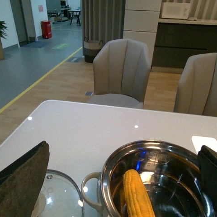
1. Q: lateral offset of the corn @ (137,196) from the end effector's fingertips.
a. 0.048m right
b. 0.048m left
a
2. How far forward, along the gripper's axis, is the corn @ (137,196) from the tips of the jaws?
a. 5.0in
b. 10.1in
a
